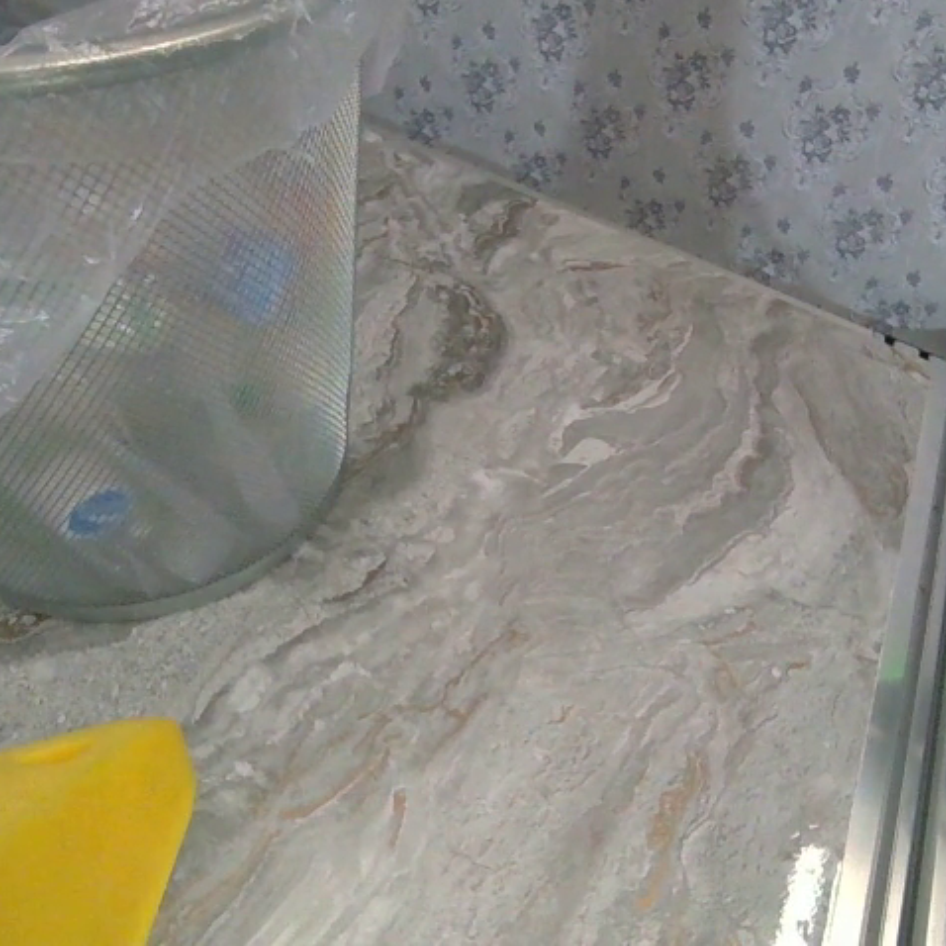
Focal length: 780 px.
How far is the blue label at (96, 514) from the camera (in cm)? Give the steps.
Physical span ≈ 3.1 cm
Opposite edges: (68, 529), (132, 497)
Span in the image = √((132 − 68)² + (529 − 497)²) = 72 px
Distance from the camera = focal length × physical span ÷ span in the image = 780 × 3.1 ÷ 72 = 33.6 cm
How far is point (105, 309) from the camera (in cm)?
25.3
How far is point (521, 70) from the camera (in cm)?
65.8
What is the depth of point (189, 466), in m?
0.323
